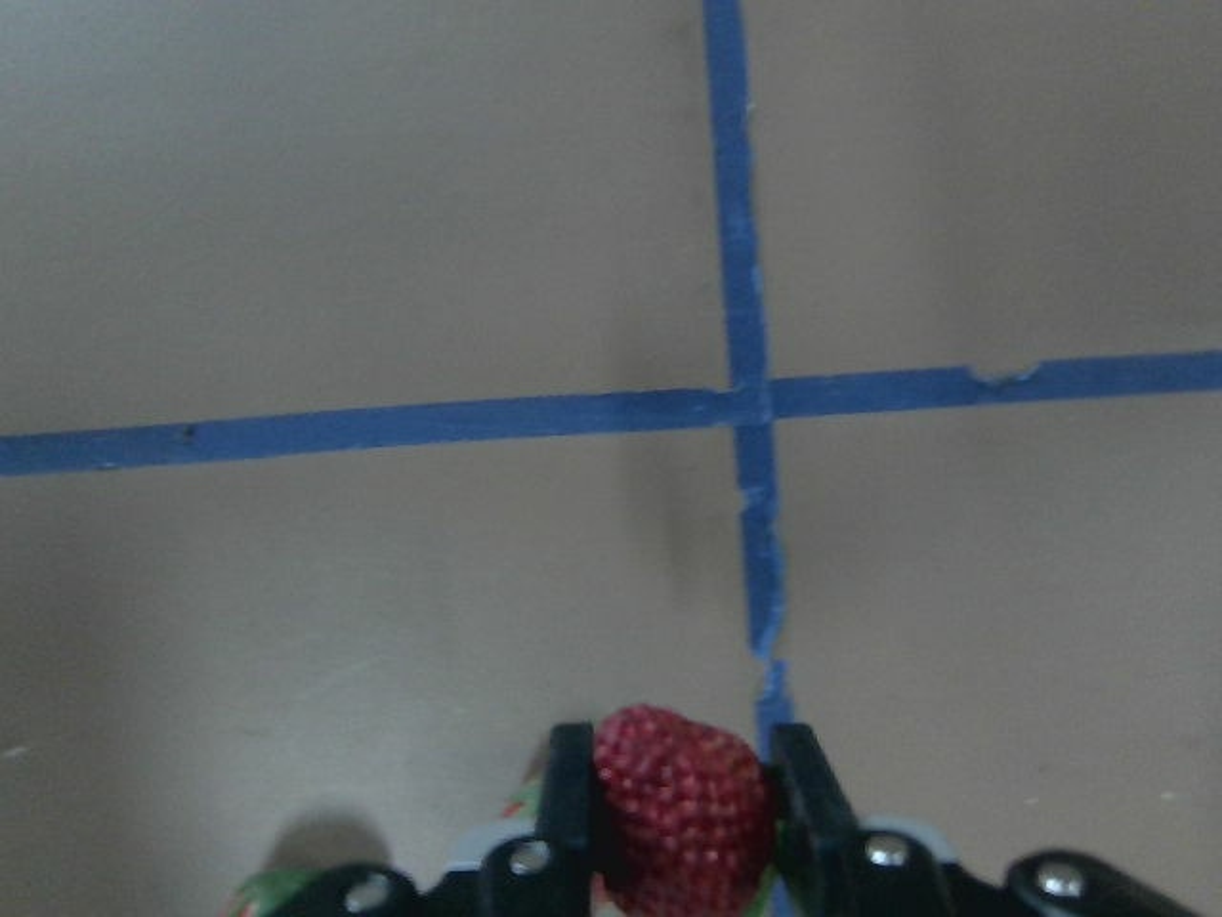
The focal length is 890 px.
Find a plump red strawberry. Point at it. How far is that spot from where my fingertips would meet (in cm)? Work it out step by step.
Where the fingertips would meet: at (681, 780), depth ≈ 16.0 cm
Plump red strawberry: at (690, 839), depth ≈ 13.5 cm
Forward = object depth - fingertip depth = 13.5 - 16.0 = -2.5 cm
Right of the fingertips ≈ -0.1 cm
Down from the fingertips ≈ 0.0 cm
Distance = √(forward² + right² + down²) = √((-2.5)² + (-0.1)² + 0.0²) = 2.5 cm
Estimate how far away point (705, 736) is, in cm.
14.4
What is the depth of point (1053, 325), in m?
0.217
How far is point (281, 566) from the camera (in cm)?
21.8
